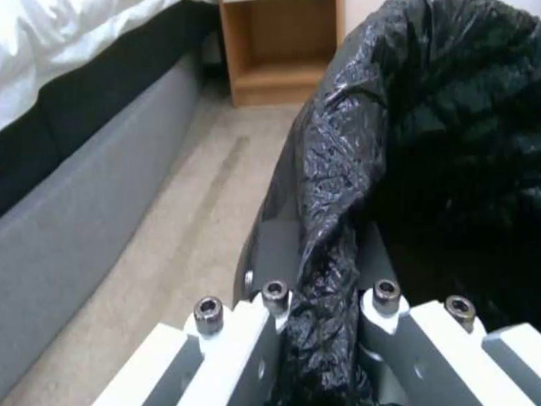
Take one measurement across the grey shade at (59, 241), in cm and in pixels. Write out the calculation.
Physical size ≈ 18.9 cm
Opposite edges: (16, 205), (102, 277)
Apparent size = √((102 - 16)² + (277 - 205)²) = 112 px
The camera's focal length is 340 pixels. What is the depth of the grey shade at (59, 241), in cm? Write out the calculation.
Distance from the camera = focal length · physical size / apparent size = 340 · 18.9 / 112 = 57.4 cm
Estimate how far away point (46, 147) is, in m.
0.57
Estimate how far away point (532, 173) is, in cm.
18.4
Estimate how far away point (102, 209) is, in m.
0.67
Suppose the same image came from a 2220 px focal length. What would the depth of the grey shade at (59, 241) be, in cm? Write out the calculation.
Distance from the camera = focal length · physical size / apparent size = 2220 · 18.9 / 112 = 374.6 cm
